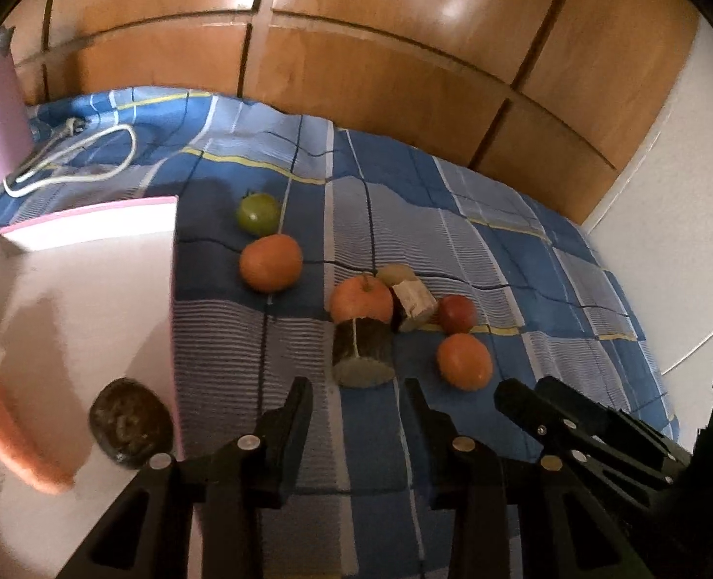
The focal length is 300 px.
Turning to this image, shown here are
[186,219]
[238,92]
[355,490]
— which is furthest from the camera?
[238,92]

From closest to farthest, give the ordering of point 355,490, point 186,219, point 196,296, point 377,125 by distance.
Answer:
1. point 355,490
2. point 196,296
3. point 186,219
4. point 377,125

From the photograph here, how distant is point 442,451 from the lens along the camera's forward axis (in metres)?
0.07

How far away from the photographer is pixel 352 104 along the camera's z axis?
372 mm

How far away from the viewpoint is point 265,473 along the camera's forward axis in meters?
0.07

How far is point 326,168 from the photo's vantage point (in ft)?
0.96

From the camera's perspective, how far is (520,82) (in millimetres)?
338

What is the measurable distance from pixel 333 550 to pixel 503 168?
574 millimetres

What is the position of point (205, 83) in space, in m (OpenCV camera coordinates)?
(-0.208, -0.293, 0.305)

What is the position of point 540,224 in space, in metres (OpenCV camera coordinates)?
(0.290, -0.106, 0.402)

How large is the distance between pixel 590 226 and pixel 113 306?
33.85 inches

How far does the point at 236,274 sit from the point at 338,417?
11.2 cm

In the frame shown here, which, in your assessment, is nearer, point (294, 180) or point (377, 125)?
point (294, 180)

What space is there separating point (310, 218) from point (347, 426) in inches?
6.78

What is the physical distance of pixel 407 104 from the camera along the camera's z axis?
0.38 metres

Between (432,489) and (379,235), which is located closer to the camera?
(432,489)

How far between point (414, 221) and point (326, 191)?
0.294 ft

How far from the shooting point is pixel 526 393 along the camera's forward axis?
4.90 inches

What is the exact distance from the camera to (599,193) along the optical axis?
506 mm

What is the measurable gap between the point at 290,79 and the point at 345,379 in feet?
1.28

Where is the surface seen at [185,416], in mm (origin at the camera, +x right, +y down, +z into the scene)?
(-85, 62, 121)

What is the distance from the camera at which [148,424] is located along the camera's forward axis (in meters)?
0.10

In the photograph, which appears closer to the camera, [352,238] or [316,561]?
[316,561]
